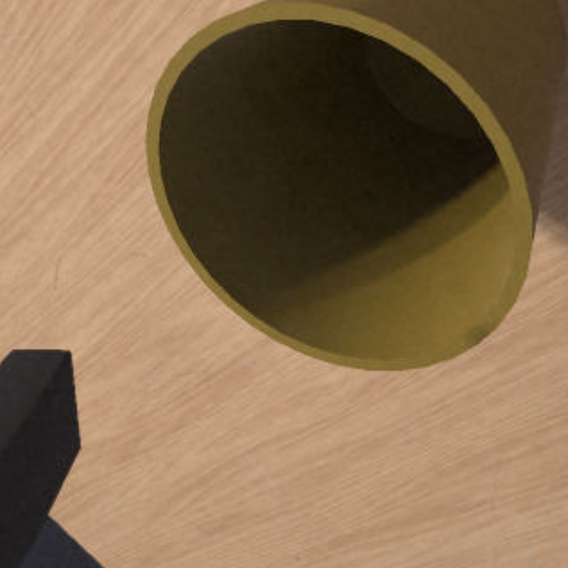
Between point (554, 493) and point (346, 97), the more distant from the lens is point (554, 493).
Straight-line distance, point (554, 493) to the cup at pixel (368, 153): 14.5 cm.
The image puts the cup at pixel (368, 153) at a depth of 24.7 cm.
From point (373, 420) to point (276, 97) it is 15.0 cm.
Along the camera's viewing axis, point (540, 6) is 21.1 cm out.
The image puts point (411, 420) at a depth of 33.1 cm.
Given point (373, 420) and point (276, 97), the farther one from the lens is point (373, 420).
